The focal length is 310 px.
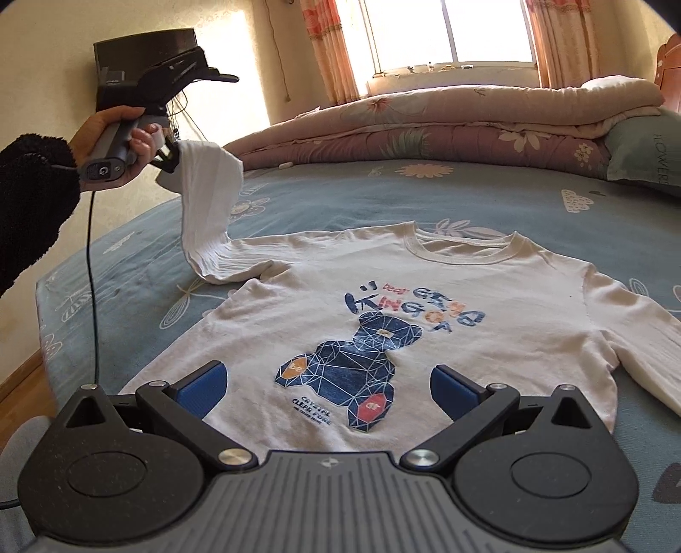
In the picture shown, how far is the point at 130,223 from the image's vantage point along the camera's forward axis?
105.9 centimetres

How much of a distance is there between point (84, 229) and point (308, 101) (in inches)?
84.35

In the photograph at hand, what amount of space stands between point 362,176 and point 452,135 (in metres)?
0.298

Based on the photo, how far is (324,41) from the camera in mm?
2033

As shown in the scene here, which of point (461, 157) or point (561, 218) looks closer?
point (561, 218)

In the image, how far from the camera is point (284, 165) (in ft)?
3.688

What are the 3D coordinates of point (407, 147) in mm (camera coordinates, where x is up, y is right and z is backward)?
(435, 236, -865)

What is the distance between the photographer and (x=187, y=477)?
0.048 metres

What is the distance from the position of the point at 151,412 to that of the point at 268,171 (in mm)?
1224

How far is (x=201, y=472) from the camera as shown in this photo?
0.164 ft

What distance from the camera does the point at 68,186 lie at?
7.75 inches

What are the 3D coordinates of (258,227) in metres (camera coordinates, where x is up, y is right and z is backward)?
(0.127, -0.140, -0.606)

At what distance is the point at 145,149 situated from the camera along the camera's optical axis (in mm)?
250

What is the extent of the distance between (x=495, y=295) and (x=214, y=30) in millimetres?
2610

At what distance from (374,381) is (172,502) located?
213mm

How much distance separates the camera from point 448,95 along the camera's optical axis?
72.9 cm

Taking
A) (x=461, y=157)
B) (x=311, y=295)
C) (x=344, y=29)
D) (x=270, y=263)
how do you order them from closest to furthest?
(x=311, y=295)
(x=270, y=263)
(x=461, y=157)
(x=344, y=29)

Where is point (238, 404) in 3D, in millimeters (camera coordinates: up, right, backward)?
(-93, -75, -244)

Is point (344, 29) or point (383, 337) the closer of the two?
point (383, 337)

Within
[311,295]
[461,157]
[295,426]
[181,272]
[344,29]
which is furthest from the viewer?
[344,29]

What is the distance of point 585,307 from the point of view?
234 millimetres

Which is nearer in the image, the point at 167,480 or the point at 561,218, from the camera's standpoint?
the point at 167,480

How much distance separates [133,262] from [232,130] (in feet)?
5.965
